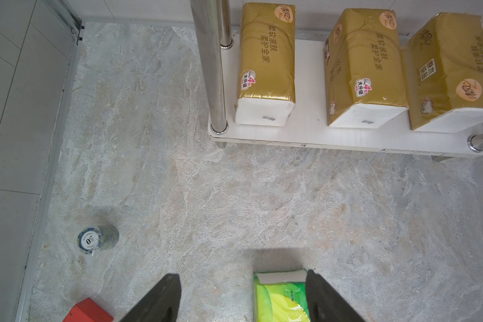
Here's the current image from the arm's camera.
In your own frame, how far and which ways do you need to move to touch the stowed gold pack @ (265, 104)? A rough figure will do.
29 mm to the right, 52 mm up, 211 mm forward
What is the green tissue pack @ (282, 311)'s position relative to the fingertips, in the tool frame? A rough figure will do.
54 mm to the right, 194 mm down, 91 mm forward
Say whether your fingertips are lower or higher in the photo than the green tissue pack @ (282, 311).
Higher
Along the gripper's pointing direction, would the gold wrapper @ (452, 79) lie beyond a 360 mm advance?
No
